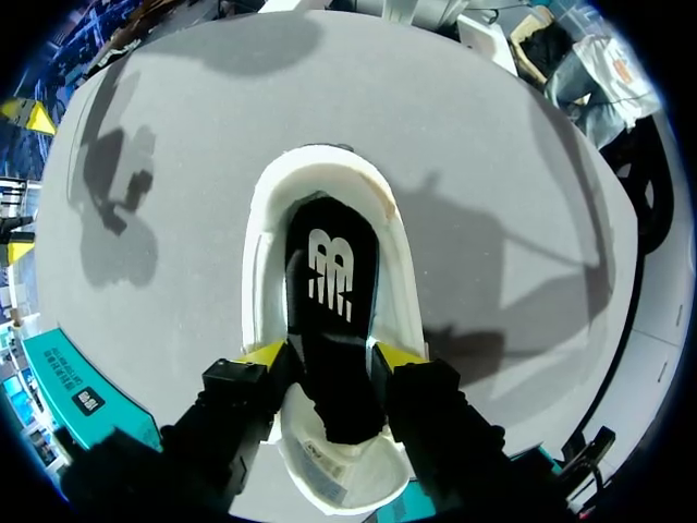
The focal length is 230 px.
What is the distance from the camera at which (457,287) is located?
19.3 centimetres

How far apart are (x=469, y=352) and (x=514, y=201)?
166mm

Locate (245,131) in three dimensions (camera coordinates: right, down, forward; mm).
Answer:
(-89, -121, 178)

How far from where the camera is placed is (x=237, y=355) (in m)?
0.195

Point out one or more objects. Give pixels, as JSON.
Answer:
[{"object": "black insole", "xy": [333, 284]}]

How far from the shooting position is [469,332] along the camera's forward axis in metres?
0.197

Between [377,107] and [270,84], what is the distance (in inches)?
4.33

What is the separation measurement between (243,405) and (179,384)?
9.22 inches

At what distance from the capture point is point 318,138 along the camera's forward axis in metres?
0.180

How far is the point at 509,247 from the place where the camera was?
0.626 feet

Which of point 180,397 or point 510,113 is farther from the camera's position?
point 180,397

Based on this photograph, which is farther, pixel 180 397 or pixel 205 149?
pixel 180 397

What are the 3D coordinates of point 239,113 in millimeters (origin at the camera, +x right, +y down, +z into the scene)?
(-100, -143, 176)

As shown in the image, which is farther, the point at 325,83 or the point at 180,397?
the point at 180,397

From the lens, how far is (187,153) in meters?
0.178

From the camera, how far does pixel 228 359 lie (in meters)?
0.194

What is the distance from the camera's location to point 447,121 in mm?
180

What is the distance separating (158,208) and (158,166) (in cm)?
5.0
